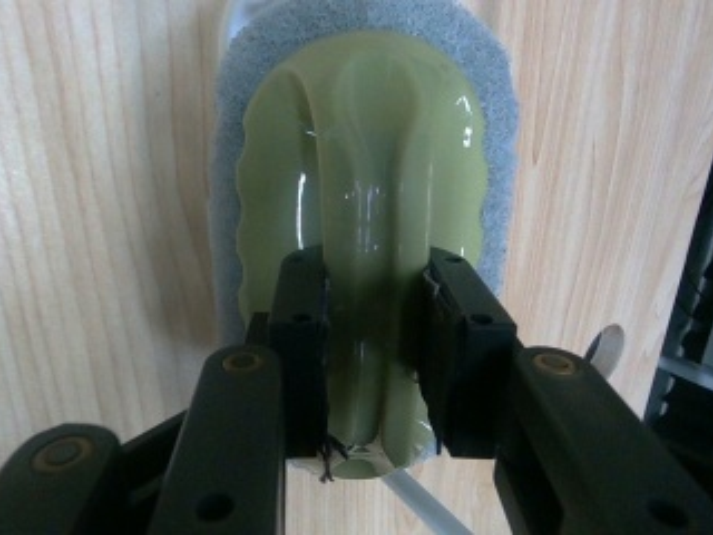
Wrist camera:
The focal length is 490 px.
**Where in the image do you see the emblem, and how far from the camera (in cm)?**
I can't find the emblem in this picture.

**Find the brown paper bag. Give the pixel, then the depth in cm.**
I don't see any brown paper bag in this image.

